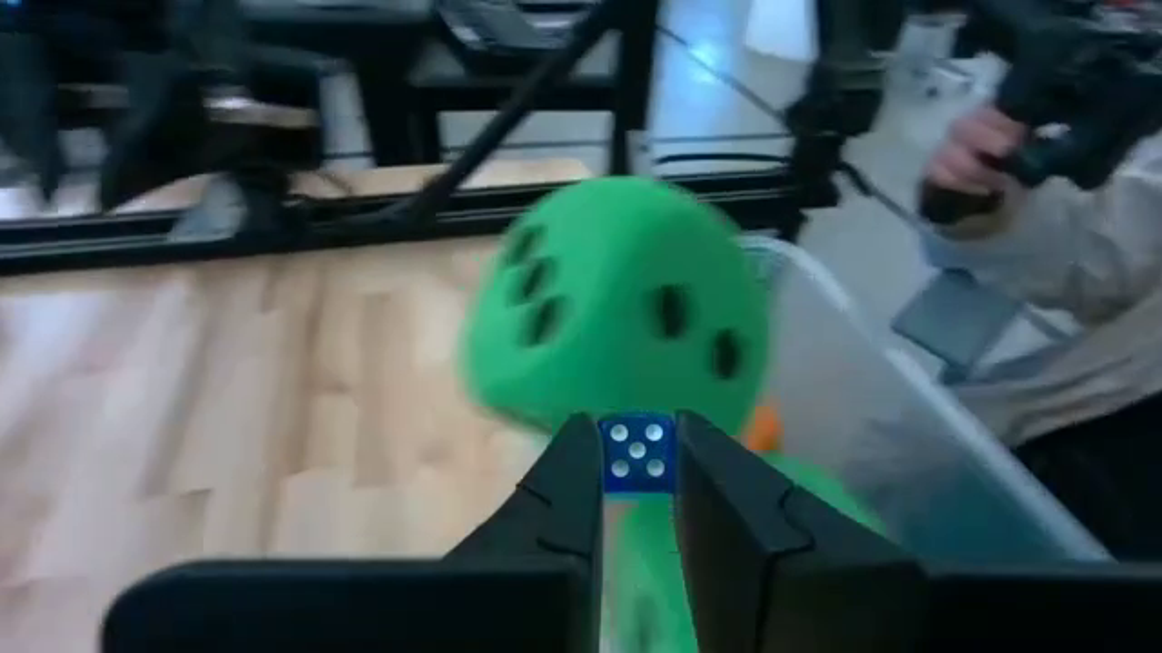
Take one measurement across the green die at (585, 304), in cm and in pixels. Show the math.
Actual span ~ 9.6 cm
Opposite edges: (478, 303), (765, 306)
Apparent span = sqrt((765 - 478)**2 + (306 - 303)**2) = 287 px
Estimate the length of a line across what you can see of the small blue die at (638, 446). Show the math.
Actual span ~ 1.4 cm
Opposite edges: (638, 412), (638, 492)
Apparent span = 492 - 412 = 80 px
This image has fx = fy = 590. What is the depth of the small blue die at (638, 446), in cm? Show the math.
Distance from the camera = focal length * actual span / apparent span = 590 * 1.4 / 80 = 10.3 cm
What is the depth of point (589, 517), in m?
0.067
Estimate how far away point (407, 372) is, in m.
0.465
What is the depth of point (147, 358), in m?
0.462
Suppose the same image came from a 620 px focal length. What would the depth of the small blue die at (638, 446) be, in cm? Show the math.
Distance from the camera = focal length * actual span / apparent span = 620 * 1.4 / 80 = 10.8 cm
